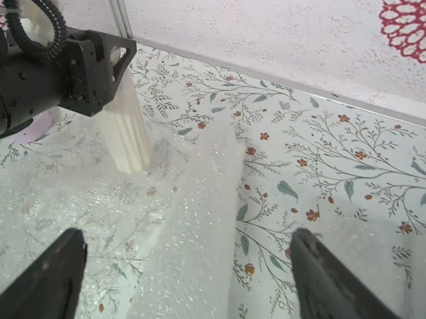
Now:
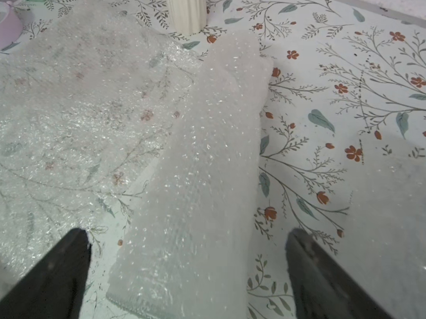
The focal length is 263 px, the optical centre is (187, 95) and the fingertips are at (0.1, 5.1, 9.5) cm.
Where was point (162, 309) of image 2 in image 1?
out of view
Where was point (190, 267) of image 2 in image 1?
[183, 302]
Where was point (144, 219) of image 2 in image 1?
[151, 271]
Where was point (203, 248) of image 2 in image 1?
[192, 288]
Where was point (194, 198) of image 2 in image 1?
[186, 253]
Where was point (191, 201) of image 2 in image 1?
[183, 255]
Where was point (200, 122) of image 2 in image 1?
[190, 196]
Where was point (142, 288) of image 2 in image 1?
[151, 318]
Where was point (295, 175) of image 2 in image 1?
[268, 236]
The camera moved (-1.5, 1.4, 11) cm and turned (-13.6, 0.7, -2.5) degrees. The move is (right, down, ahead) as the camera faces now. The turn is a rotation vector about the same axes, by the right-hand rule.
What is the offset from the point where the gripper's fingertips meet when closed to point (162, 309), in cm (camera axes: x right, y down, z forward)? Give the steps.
Match in image 1: out of view, so can't triangulate
Estimated depth ≈ 15.5 cm
Right of the camera ≈ -1.5 cm
Down from the camera ≈ 11.8 cm
Offset = (right, down, depth) - fingertips = (-1.5, 11.8, 15.5) - (0.1, 5.1, 9.5) = (-1.6, 6.7, 6.0) cm
Is that point where the fingertips would close? no
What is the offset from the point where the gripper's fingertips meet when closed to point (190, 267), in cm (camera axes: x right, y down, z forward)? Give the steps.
Match in image 1: (183, 302)
Lens distortion: small, but non-square pixels can throw off triangulation
Estimated depth ≈ 16.8 cm
Right of the camera ≈ 0.2 cm
Down from the camera ≈ 10.3 cm
Offset = (right, down, depth) - fingertips = (0.2, 10.3, 16.8) - (0.1, 5.1, 9.5) = (0.1, 5.2, 7.3) cm
Is that point where the fingertips would close? no
